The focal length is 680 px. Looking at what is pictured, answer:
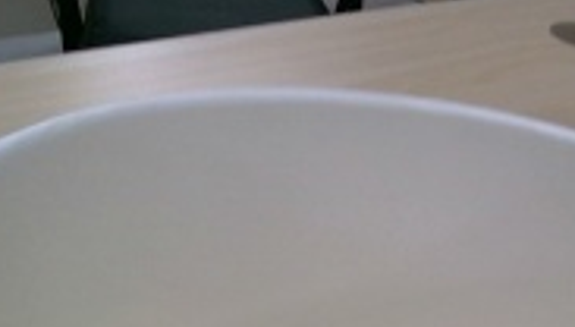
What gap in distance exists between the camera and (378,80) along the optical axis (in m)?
0.356

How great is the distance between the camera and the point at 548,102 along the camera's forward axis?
34.3 centimetres

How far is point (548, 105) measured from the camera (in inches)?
13.40

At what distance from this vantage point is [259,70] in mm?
361

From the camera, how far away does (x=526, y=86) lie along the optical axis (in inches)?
14.10

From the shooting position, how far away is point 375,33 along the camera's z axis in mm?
412

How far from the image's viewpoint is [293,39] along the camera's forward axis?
398 millimetres

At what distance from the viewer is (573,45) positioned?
410 mm
